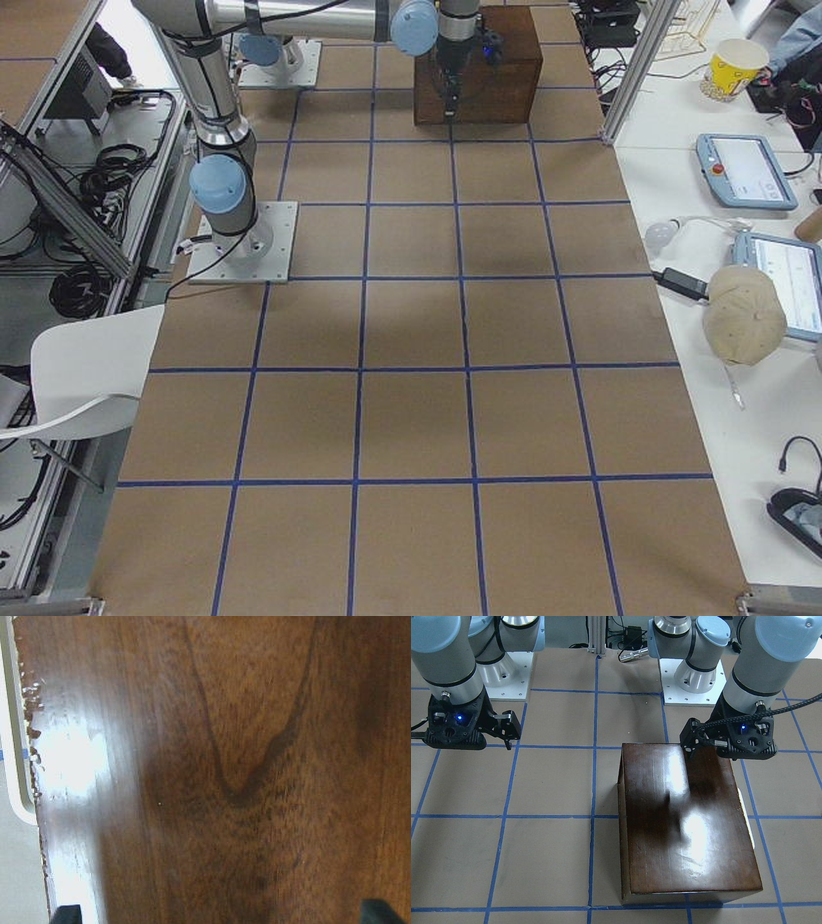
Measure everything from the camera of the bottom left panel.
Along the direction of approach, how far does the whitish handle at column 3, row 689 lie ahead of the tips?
About 157 mm, forward only.
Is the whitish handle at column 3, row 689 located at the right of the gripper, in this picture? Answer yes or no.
no
